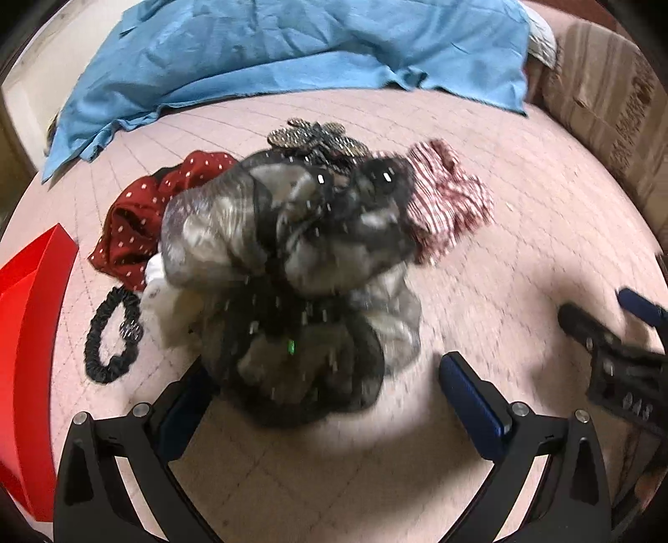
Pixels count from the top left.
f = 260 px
How far is the spot at pixel column 403, row 330 away from the spot at pixel column 219, row 117 in inches? A rough figure will do.
12 in

How far is the spot at pixel column 290, row 109 away from the spot at pixel column 234, row 345 in inches? A rough figure will do.
11 in

How far is the spot at pixel column 361, row 231 away from the spot at pixel column 496, row 294 in inches? A rough figure will do.
4 in

is the spot at pixel column 290, row 109 behind the spot at pixel column 403, row 330 depth-wise
yes

Which is at a greater distance from the camera, the spot at pixel column 280, row 347 or the spot at pixel column 219, row 117?
the spot at pixel column 219, row 117

in the picture how much farther away the spot at pixel column 496, row 294 is than the spot at pixel column 361, row 231
I need it in inches. A rough figure will do.
2 in

Checking: how far is the spot at pixel column 234, row 345 from my camera right now in inches? A rough figure will do.
3 in

